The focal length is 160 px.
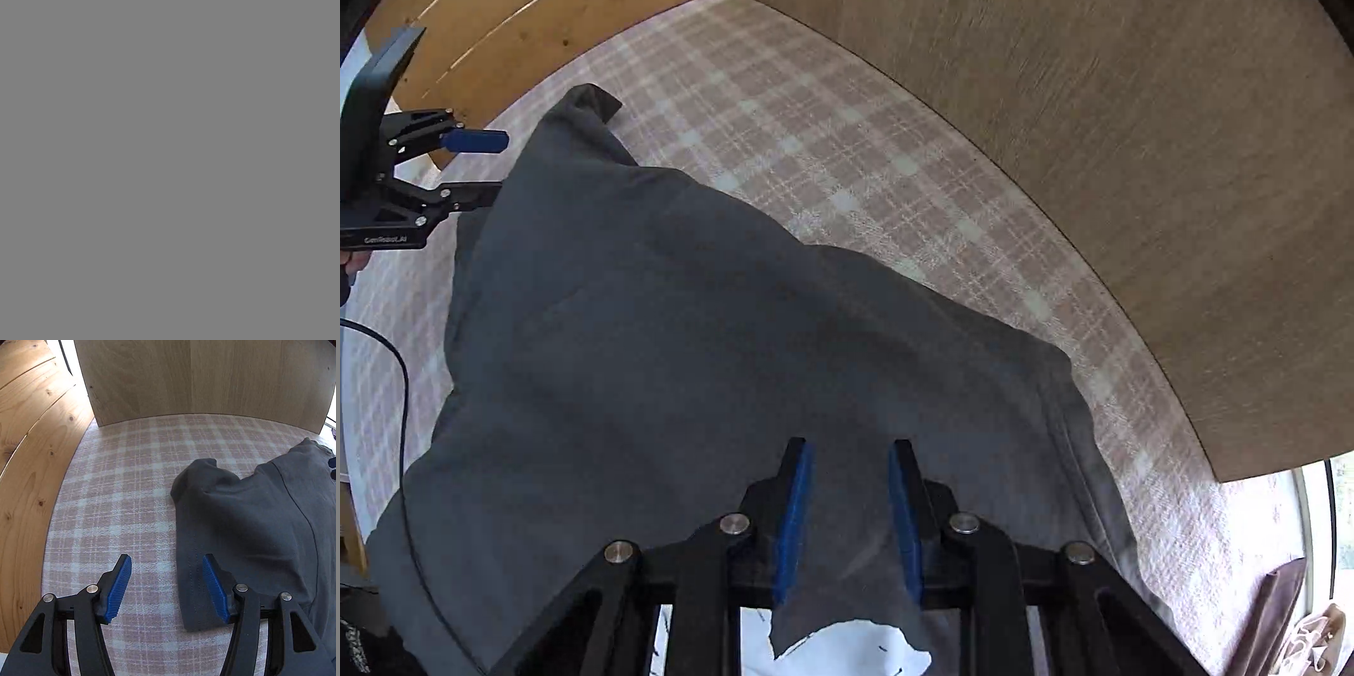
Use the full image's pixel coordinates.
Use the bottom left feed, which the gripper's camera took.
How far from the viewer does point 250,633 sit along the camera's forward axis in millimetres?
42

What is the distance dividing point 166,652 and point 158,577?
0.09 metres

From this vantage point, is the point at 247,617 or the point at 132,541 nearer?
the point at 247,617

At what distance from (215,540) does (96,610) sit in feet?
0.45

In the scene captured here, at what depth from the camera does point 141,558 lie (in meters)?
0.18

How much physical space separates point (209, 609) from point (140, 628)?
0.08 meters

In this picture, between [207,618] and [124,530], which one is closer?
[207,618]

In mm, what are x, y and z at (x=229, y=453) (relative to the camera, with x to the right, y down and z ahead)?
(104, -93, 248)

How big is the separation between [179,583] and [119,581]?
86 mm

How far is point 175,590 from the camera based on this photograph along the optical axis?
156 millimetres

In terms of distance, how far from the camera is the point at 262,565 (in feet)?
0.46

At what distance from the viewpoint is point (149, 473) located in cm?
23.6

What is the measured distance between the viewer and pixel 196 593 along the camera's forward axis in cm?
14.3

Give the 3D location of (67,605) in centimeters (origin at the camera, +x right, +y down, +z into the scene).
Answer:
(-5.3, 5.0, 6.0)

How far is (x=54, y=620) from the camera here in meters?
0.04

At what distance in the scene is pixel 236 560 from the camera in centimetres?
15.4

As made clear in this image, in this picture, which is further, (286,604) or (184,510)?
(184,510)
